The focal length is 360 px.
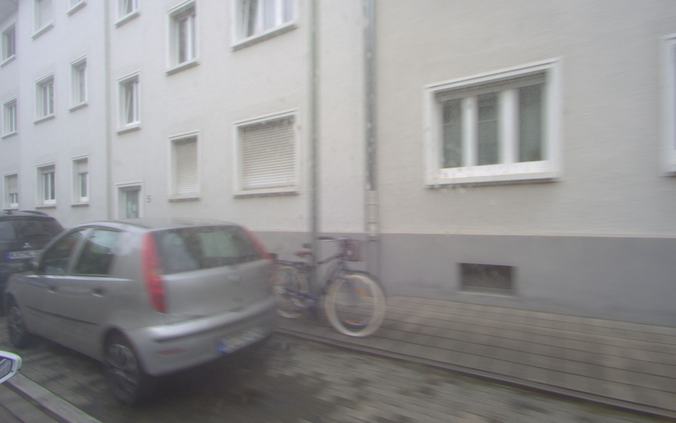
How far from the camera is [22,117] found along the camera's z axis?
15.1 meters

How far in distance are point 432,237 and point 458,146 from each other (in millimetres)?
1555

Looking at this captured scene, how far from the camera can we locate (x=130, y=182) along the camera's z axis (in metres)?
10.4

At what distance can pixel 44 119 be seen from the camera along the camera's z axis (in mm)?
13316

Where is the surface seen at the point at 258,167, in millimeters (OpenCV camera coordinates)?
(-1710, -917, 7749)

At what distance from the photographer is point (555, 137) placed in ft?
16.1

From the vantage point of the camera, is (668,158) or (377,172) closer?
(668,158)

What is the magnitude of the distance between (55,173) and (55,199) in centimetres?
239

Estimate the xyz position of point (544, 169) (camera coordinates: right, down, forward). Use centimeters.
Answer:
(296, -58, 513)

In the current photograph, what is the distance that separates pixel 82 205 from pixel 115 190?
1932 mm

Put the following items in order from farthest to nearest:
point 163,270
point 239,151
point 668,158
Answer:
point 239,151 → point 668,158 → point 163,270

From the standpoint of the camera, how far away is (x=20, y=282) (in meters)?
4.11

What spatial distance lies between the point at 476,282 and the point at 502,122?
243 centimetres

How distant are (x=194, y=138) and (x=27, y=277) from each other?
5531 millimetres

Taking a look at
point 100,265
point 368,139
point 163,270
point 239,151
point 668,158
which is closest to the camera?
point 163,270

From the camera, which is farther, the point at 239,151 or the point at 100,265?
the point at 239,151

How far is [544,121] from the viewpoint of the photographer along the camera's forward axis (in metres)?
5.33

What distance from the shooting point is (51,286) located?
3.63 meters

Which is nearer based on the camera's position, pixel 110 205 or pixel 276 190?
pixel 276 190

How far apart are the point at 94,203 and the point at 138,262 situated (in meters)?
10.4

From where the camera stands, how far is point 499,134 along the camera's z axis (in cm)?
567

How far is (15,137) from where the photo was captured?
50.8 feet

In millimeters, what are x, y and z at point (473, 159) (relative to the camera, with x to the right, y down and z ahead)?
(2139, -784, 5653)
